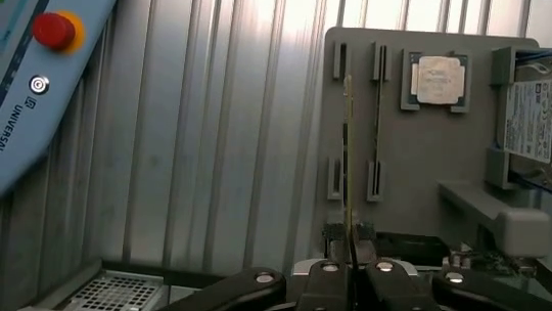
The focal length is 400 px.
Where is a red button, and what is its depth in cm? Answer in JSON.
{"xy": [53, 31], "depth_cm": 32.7}
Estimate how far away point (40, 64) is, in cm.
34.6
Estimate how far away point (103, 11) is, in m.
0.35
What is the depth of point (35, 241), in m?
0.39
